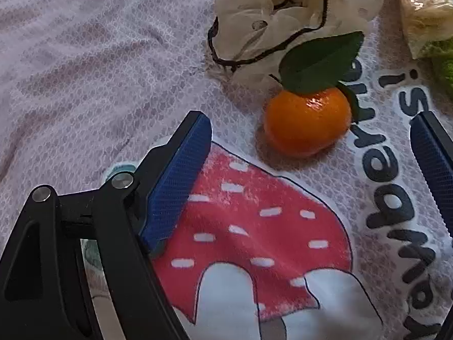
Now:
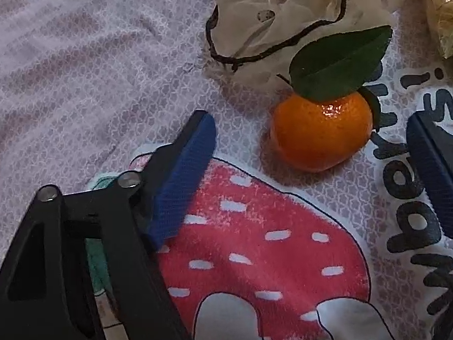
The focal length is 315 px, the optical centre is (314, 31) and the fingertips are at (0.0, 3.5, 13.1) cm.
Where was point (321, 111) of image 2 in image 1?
[305, 103]
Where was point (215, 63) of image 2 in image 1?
[217, 66]
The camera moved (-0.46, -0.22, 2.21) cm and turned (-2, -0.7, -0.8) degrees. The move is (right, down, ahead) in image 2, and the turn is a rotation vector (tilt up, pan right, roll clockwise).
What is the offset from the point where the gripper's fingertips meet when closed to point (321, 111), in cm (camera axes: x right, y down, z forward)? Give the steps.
Same point in image 1: (305, 103)
Lens distortion: small
With the camera's turn undone = (305, 103) rotated by (2, 0.7, 0.8) degrees = (308, 91)
Parallax in y = 91 - 111 = -20 px
Pixels from centre = 91 - 31 = 60 px
Depth = (focal length * move down - pixels from centre * move ahead) / parallax = (315 * (-0.22) - 60 * 2.21) / (-20) = (-69.3 - 132.6) / (-20) = -201.9 / (-20) = 10.1 cm
Right of the camera = (x - centre x) * depth / focal length = (321 - 314) * 10.1 / 315 = 0.2 cm
Down from the camera = (y - centre y) * depth / focal length = (111 - 31) * 10.1 / 315 = 2.6 cm
Offset = (right, down, depth) - fingertips = (0.2, 2.6, 10.1) - (0.0, 3.5, 13.1) = (0.2, -0.9, -3.0) cm
Between the fingers? maybe
